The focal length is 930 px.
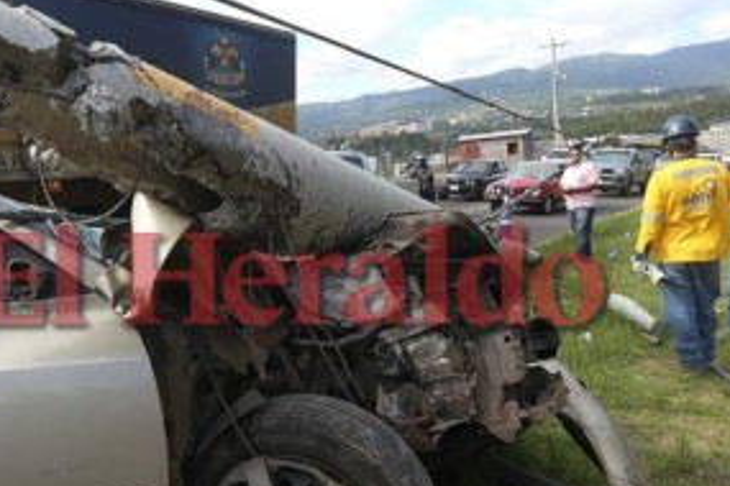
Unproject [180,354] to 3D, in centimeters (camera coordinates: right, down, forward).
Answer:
(-49, 30, 245)

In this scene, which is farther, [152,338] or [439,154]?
[439,154]

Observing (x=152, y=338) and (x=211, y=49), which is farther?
(x=211, y=49)

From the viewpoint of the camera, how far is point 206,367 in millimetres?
2479

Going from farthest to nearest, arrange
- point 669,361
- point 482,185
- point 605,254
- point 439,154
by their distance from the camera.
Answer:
point 439,154 → point 482,185 → point 605,254 → point 669,361

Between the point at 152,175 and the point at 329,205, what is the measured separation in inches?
24.7

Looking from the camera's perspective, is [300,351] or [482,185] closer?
[300,351]

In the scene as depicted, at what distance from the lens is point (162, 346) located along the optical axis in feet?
7.88

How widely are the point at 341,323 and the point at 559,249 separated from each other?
401 inches

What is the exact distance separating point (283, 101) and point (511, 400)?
8.14 meters

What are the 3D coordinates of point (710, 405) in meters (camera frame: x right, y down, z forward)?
(1.86, 0.88, 5.21)

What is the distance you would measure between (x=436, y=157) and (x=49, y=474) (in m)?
49.9

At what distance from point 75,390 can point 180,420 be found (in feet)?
1.23

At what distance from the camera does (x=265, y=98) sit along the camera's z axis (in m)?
10.2

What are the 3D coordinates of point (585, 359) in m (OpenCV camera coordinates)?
(1.37, 0.73, 5.96)

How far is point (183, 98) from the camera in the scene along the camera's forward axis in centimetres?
247

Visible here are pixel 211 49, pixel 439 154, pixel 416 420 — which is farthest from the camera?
pixel 439 154

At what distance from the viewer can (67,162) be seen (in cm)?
237

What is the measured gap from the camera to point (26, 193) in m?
5.92

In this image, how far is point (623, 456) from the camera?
3083 mm

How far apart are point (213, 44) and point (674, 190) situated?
491cm

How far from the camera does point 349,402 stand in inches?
100

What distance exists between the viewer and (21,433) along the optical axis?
6.72ft
